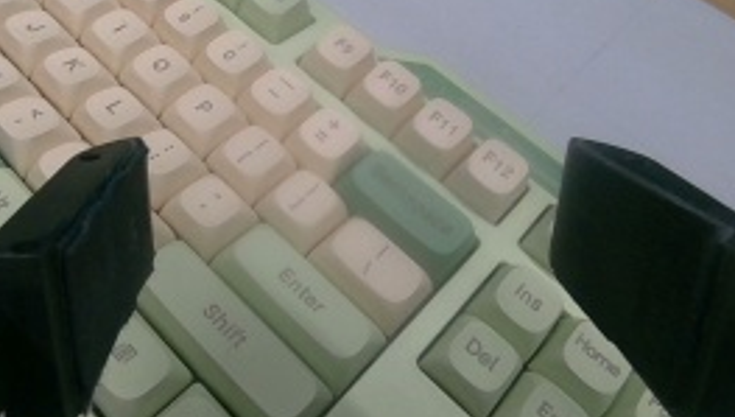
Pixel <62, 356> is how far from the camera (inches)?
2.5 inches

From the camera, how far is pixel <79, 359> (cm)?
6.7 centimeters

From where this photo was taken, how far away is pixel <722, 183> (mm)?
260 millimeters

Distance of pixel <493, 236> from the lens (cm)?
16.7 centimeters

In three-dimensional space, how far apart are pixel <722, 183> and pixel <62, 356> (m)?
0.264 meters

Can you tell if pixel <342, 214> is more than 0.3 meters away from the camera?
No

